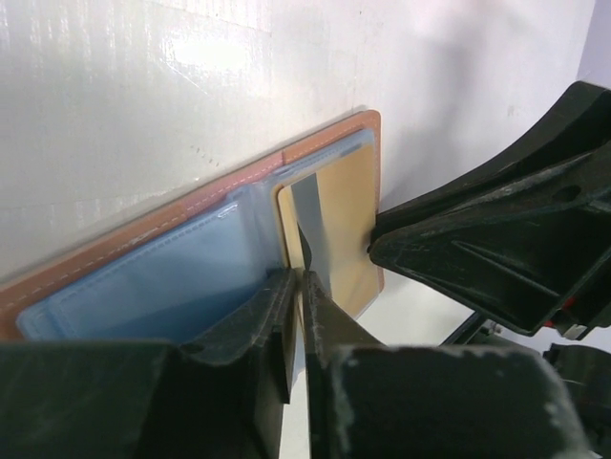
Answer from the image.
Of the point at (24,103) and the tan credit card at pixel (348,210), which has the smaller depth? the point at (24,103)
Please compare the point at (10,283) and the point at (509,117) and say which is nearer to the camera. the point at (10,283)
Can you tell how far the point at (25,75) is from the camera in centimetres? ~7.8 centimetres
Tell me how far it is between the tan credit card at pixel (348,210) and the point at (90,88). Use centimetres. ~10.9 centimetres
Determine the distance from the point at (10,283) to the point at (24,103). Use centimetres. ~4.0 centimetres
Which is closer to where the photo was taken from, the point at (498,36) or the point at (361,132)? the point at (361,132)
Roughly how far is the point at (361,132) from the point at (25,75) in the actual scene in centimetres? ~11.9 centimetres
